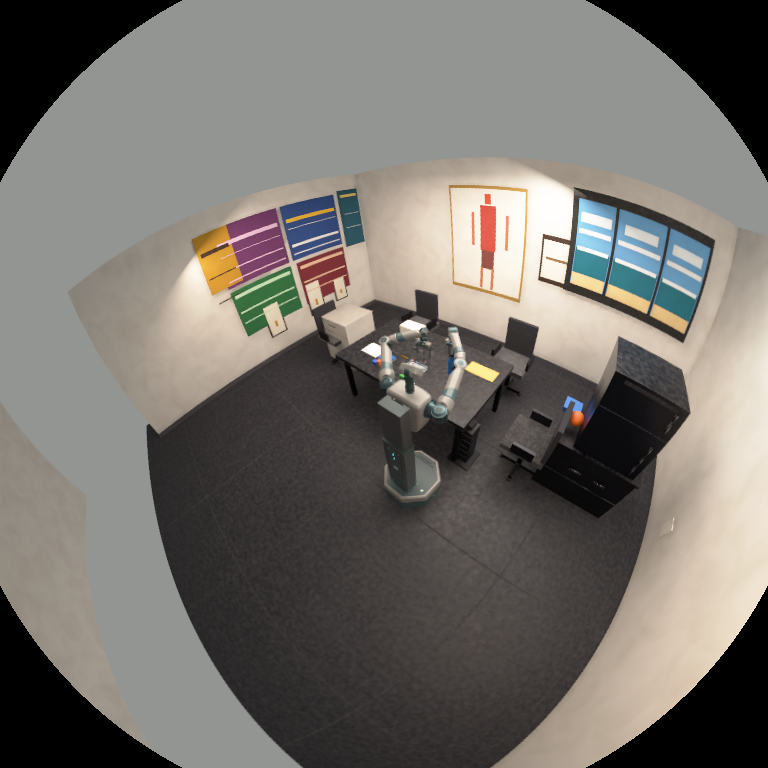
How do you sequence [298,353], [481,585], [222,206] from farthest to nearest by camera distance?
[298,353], [222,206], [481,585]

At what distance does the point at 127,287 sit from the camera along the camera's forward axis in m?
2.330

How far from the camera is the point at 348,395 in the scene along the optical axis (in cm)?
379.6

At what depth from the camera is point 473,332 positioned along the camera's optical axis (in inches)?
178.80

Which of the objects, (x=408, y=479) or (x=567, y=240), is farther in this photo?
(x=567, y=240)

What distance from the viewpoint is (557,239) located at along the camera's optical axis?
253.0 centimetres

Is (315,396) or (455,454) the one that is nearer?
(455,454)

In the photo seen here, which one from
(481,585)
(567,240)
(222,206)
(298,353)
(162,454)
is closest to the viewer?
(481,585)

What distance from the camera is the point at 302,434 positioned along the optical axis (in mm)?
3332

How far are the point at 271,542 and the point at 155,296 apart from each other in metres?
3.819

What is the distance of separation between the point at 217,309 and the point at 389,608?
469.9 centimetres

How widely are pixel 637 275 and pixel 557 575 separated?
11.235 feet

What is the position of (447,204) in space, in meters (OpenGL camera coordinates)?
(1.009, 2.852, -3.393)

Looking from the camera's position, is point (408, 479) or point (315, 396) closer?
point (408, 479)

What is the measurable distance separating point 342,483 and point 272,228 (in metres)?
4.137

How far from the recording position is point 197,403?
396.7 centimetres

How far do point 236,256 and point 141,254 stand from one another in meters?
1.628

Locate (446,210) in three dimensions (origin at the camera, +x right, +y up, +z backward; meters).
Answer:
(1.003, 2.785, -3.477)

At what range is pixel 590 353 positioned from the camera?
3.028 metres

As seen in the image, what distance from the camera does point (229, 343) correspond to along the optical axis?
159.58 inches

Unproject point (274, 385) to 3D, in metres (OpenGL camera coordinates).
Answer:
(-1.875, -0.026, -4.212)

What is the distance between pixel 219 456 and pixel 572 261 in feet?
18.153

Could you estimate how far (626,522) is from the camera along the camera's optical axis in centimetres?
167.9
